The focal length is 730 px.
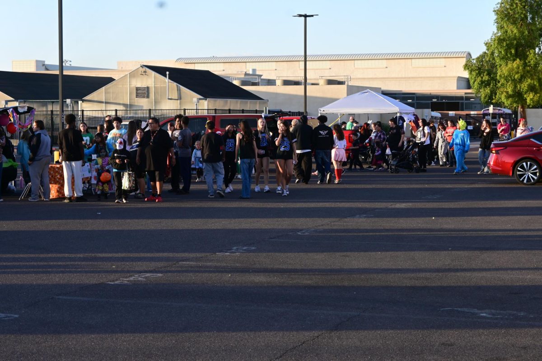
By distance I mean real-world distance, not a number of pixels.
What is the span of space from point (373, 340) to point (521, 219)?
8286 mm

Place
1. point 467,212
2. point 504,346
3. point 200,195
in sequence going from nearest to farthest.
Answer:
point 504,346
point 467,212
point 200,195

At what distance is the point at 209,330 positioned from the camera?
20.2ft

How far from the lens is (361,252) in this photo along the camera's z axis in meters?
9.98

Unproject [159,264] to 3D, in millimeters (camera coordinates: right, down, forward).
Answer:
(-1382, 1045, 9078)

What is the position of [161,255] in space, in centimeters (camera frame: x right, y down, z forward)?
(-145, 100, 971)

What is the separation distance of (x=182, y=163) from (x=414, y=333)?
12337mm

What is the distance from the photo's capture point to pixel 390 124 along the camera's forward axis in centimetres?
2520

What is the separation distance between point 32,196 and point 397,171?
12.7 metres

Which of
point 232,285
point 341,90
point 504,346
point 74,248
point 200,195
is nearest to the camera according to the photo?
point 504,346

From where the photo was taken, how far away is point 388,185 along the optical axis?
2008cm

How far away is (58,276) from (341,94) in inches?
2180

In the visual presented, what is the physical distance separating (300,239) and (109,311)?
15.3 ft

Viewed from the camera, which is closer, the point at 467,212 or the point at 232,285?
the point at 232,285

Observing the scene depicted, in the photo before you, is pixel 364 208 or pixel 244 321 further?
pixel 364 208

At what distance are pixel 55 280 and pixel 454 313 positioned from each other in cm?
435

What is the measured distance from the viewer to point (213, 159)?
1644 centimetres

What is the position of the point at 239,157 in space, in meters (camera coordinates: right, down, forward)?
(-0.74, -0.54, 17.28)

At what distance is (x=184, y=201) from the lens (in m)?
16.4

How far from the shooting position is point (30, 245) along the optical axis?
10523 millimetres

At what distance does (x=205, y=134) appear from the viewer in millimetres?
16656

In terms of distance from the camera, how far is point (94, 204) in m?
15.7

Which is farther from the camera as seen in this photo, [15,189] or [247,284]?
[15,189]
